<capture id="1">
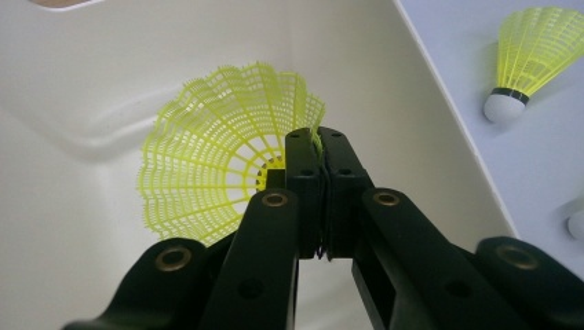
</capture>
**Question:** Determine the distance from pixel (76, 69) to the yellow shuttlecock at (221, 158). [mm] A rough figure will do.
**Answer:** 114 mm

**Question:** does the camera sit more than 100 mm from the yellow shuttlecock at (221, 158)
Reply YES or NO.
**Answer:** YES

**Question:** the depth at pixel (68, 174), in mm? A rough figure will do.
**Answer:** 212 mm

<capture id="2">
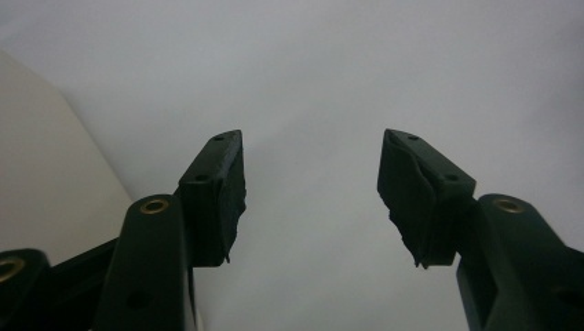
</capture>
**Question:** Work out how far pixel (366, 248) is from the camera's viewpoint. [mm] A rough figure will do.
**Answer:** 231 mm

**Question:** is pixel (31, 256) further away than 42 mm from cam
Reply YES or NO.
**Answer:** YES

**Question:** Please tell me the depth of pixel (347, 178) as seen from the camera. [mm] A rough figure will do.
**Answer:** 240 mm

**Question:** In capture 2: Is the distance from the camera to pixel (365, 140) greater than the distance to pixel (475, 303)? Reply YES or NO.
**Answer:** YES

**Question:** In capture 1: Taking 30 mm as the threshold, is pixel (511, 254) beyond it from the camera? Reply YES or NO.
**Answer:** YES

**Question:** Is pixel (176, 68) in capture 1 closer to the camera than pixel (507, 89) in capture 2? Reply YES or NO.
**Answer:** YES

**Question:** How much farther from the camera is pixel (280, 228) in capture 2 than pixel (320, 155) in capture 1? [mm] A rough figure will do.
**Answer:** 124 mm

